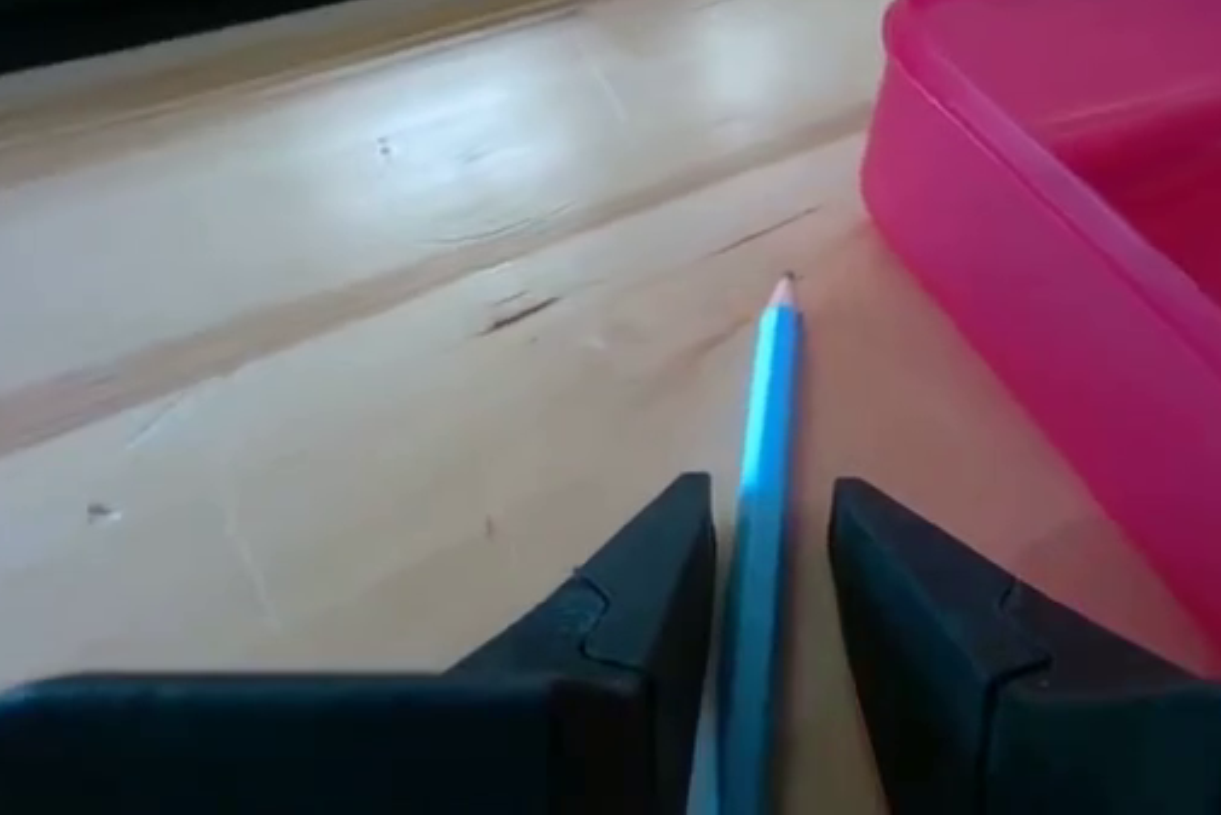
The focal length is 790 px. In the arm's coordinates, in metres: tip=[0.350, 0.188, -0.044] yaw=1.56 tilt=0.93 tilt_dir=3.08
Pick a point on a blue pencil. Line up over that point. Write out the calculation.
Blue pencil: pixel (765, 429)
Going straight down, the gripper lands at: (778, 523)
Offset right in the image ≈ -0.002 m
Offset up in the image ≈ 0.014 m
Image right, in the arm's axes = (cos(yaw), sin(yaw)) = (cos(1.56), sin(1.56)) = (0.011, 1.000)
Image up, in the arm's axes = (-sin(yaw), cos(yaw)) = (-1.000, 0.011)
Move = offset right · image right + offset up · image up = -0.002 · (0.011, 1.000) + 0.014 · (-1.000, 0.011) = (-0.014, -0.002) m
New position = tip + move = (0.350, 0.188) + (-0.014, -0.002) = (0.336, 0.186) m
Distance to move = √((-0.014)² + (-0.002)²) = 0.014 m
Already lined up (within 0.02 m)? 0.014 < 0.02, so yes
